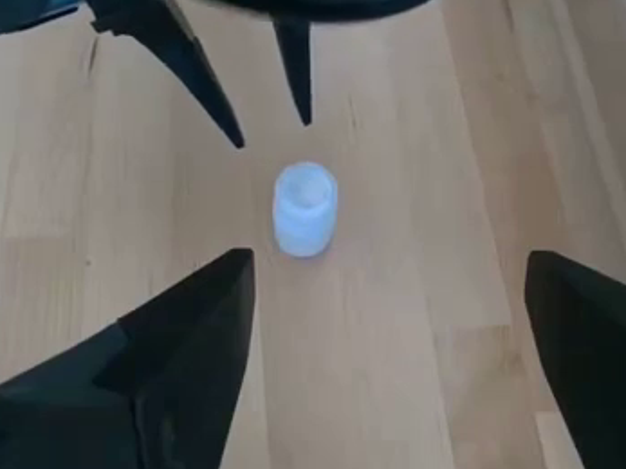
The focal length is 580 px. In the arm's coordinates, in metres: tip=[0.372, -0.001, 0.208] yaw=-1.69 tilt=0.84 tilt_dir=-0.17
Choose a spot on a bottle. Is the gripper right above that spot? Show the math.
Bottle: at (307, 210)
Where the gripper would land: (335, 410)
Error right in the image ≈ -0.017 m
Error up in the image ≈ 0.086 m
Image right, in the arm's axes = (cos(yaw), sin(yaw)) = (cos(-1.69), sin(-1.69)) = (-0.119, -0.993)
Image up, in the arm's axes = (-sin(yaw), cos(yaw)) = (0.993, -0.119)
Move = error right * image right + error up * image up = -0.017 * (-0.119, -0.993) + 0.086 * (0.993, -0.119) = (0.087, 0.007) m
Target = tip + move = (0.372, -0.001) + (0.087, 0.007) = (0.459, 0.006) m
Length of the move = sqrt(0.087^2 + 0.007^2) = 0.087 m
Lined up (within 0.02 m)? 0.087 >= 0.02, so no
